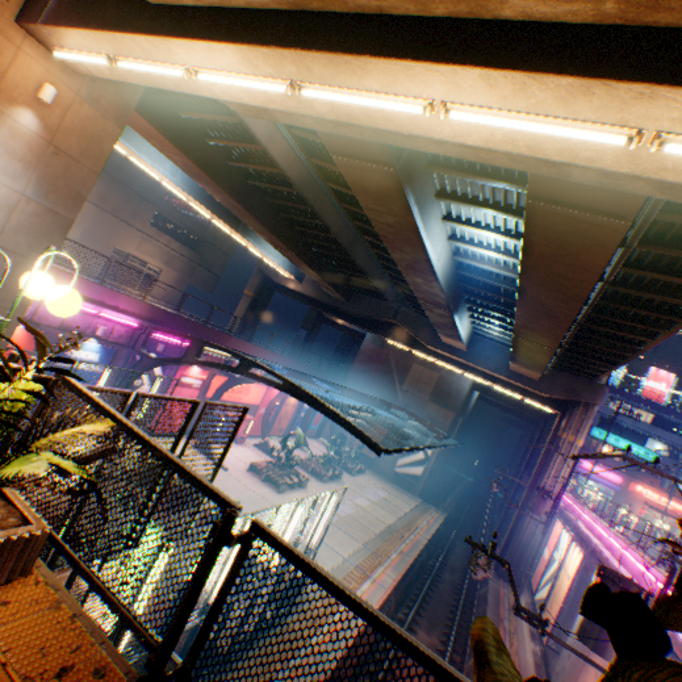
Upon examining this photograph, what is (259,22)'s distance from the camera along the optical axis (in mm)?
6180

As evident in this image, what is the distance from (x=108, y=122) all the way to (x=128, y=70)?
343cm

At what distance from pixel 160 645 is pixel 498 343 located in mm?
32769

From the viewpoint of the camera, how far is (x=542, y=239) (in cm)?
1115

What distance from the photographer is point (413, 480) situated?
139 ft

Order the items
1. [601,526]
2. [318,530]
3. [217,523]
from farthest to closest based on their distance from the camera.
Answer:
1. [601,526]
2. [318,530]
3. [217,523]

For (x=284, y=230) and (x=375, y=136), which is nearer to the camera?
(x=375, y=136)

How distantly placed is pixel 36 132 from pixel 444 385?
39.8m

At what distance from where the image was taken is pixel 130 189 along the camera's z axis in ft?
127

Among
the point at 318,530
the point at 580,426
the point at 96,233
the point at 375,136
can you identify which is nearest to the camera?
the point at 375,136

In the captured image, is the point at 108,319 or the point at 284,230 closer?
the point at 108,319

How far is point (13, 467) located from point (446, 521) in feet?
147

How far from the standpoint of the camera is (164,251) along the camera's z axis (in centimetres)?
4507

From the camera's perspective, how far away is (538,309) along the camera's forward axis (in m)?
16.7

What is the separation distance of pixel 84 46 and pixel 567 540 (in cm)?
2868

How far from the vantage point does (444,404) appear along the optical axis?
43761 mm

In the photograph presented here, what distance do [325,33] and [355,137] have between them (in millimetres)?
2975

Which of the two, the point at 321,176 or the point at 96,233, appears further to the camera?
the point at 96,233

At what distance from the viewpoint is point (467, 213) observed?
15.2m

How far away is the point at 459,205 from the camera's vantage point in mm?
14041

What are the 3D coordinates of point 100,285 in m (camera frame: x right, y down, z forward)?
(-10.53, -2.45, 17.89)

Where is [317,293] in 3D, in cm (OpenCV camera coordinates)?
(-230, -459, 3978)

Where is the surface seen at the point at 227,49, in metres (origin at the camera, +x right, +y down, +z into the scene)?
(-1.81, -4.68, 6.47)
